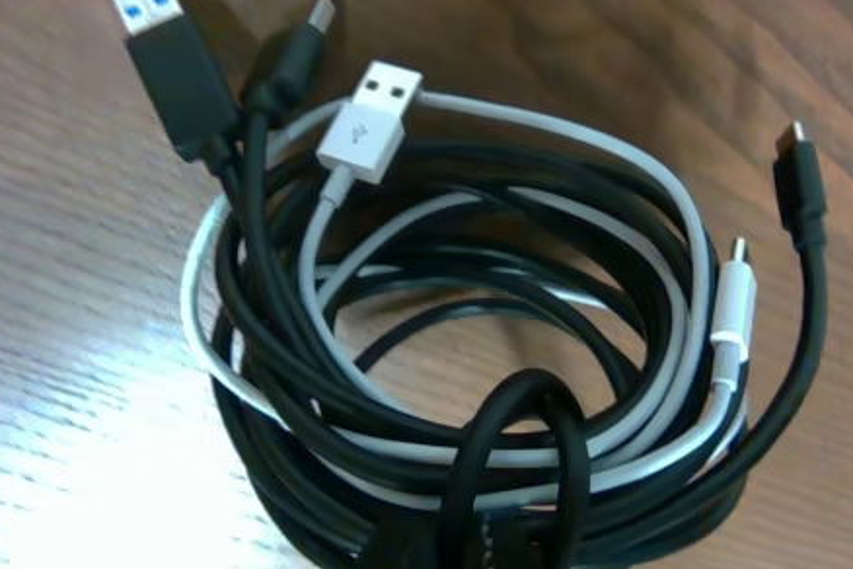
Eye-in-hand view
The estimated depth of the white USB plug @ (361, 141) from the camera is thirteen centimetres.
